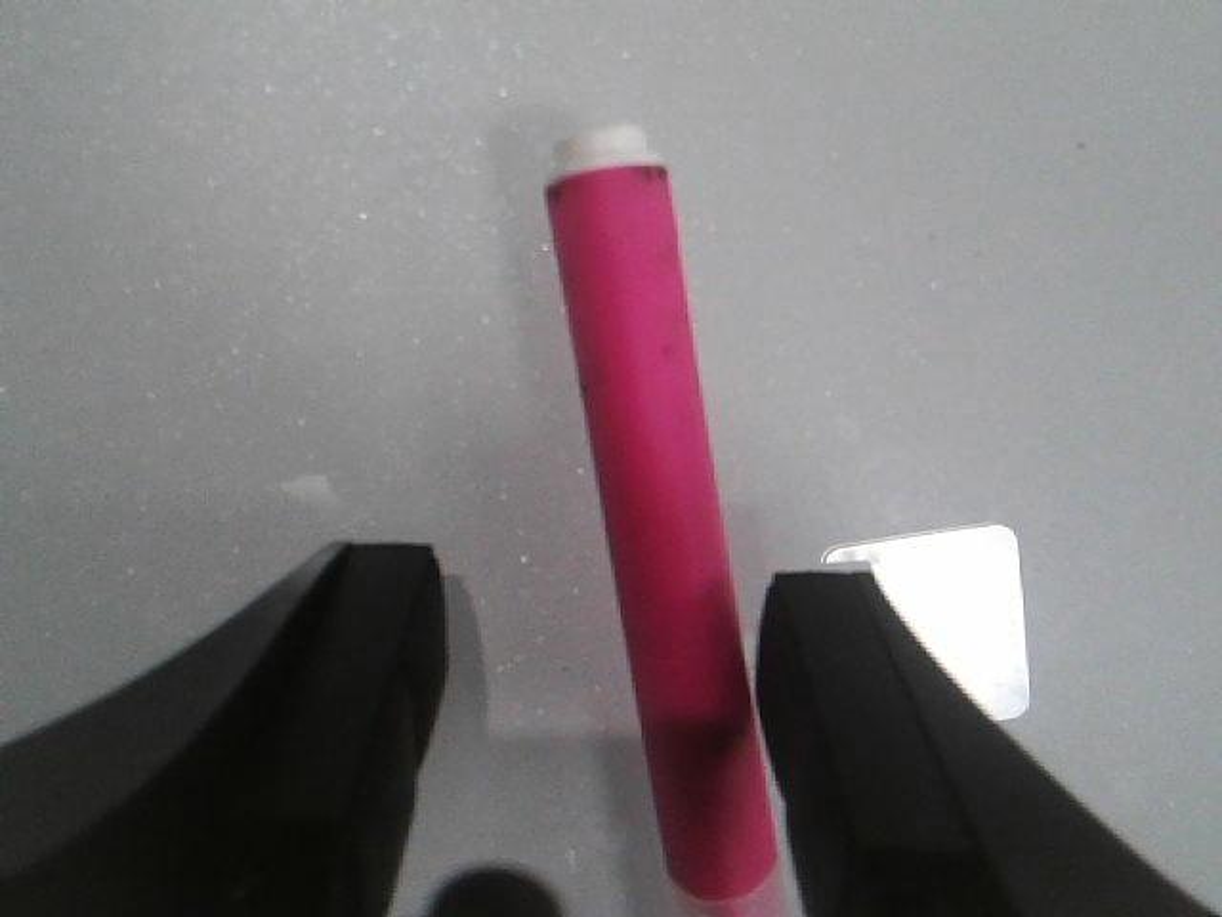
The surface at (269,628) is four centimetres above the tabletop.
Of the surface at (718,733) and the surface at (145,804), the surface at (145,804) is higher.
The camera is thirteen centimetres above the tabletop.
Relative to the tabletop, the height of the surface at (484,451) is zero centimetres.
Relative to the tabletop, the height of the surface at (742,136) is zero centimetres.
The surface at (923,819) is six centimetres above the tabletop.
